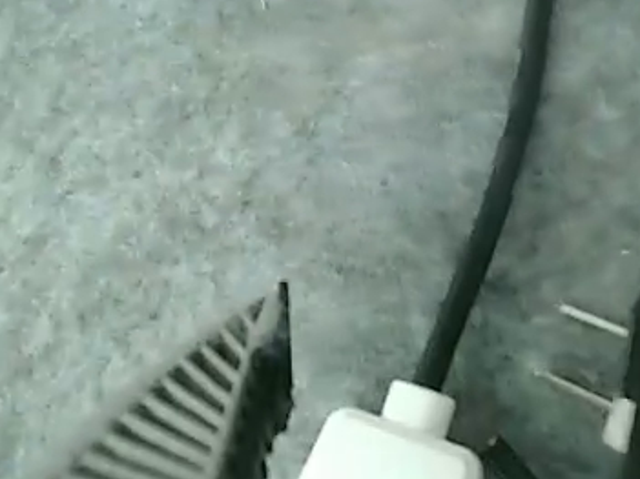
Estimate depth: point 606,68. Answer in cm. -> Around 15.9 cm.
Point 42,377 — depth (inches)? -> Depth: 7.5 in.
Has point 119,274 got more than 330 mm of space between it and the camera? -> no
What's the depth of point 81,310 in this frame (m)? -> That's 0.190 m.
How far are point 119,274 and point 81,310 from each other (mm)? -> Close to 12 mm.
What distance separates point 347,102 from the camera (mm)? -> I'd say 177 mm.
